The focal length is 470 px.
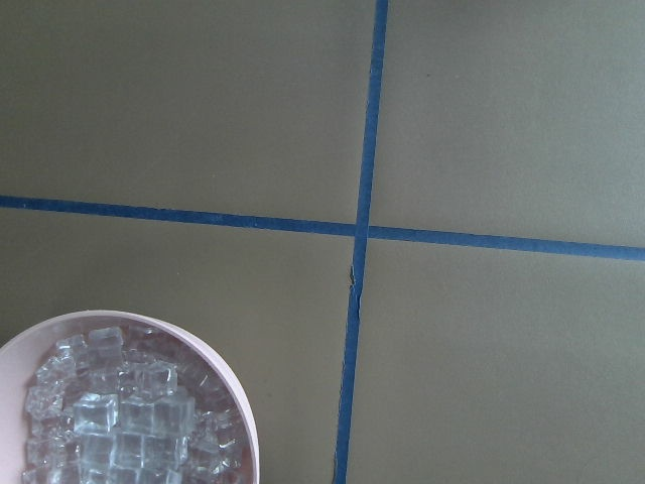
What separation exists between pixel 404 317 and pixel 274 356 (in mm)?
111

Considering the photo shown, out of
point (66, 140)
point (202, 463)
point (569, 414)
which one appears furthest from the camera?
point (66, 140)

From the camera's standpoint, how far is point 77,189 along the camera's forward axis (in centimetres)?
40.0

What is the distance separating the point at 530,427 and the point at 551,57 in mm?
298

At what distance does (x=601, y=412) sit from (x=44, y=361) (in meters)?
0.427

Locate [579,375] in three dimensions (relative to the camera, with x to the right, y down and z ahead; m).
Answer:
(0.203, 0.107, 0.369)

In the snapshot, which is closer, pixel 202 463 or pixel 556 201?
pixel 202 463

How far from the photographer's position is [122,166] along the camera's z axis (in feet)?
1.308

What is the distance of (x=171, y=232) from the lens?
39.3 cm

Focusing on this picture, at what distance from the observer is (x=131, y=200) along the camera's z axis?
15.62 inches

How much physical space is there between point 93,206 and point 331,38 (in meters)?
0.247

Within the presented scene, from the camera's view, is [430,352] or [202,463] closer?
[202,463]

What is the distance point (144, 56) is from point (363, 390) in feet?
1.107

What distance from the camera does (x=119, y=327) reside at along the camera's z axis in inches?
13.52

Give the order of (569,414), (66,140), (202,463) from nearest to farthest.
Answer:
(202,463) → (569,414) → (66,140)

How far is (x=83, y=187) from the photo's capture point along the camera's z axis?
400 mm

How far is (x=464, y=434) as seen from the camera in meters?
0.372

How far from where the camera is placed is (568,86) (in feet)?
1.242

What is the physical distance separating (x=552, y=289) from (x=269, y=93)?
28.2cm

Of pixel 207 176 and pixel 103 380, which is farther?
pixel 207 176

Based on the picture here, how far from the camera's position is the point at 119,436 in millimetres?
328

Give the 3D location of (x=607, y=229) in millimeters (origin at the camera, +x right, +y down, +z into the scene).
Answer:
(227, -9, 372)

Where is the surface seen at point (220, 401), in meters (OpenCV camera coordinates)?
(-0.073, 0.114, 0.330)
